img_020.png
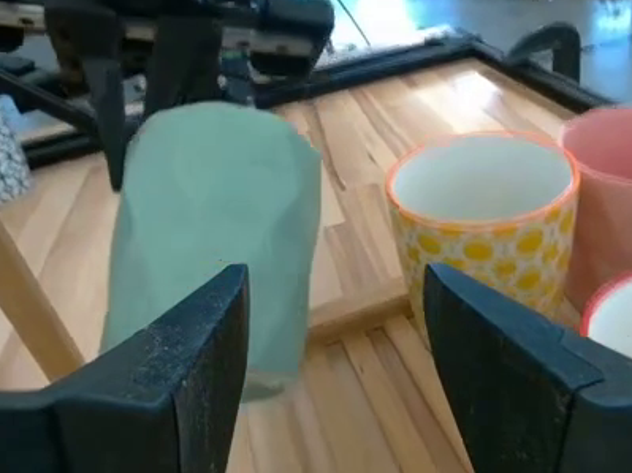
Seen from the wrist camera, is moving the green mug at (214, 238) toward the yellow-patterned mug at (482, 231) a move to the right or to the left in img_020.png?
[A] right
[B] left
A
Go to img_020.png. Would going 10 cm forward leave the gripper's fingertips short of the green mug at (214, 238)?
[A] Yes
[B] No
B
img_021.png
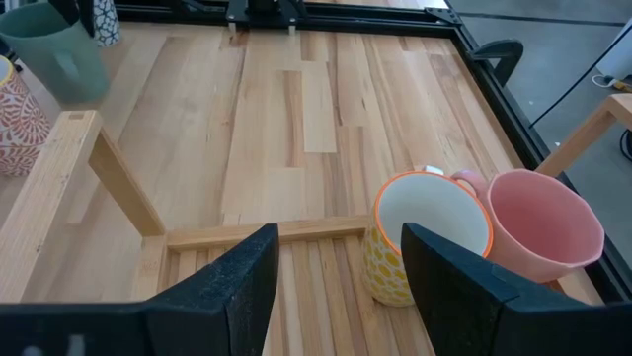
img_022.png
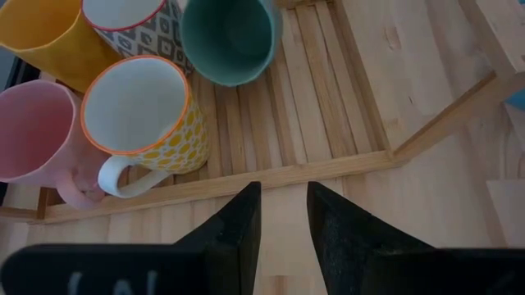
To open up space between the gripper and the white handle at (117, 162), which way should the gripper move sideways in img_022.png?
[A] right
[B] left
A
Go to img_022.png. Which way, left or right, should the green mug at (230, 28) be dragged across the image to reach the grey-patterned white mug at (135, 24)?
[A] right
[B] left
B
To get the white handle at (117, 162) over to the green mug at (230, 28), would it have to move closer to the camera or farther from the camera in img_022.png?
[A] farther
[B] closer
A
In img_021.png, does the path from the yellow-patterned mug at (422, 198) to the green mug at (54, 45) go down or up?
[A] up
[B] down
A
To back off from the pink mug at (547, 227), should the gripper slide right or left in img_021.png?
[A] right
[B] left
B
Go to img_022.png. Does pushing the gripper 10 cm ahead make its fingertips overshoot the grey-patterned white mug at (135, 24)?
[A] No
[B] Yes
A
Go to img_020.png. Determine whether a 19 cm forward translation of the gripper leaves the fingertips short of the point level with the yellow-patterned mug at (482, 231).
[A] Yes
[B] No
B
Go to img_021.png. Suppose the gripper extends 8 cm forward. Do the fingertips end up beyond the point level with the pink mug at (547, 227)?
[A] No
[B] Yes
A
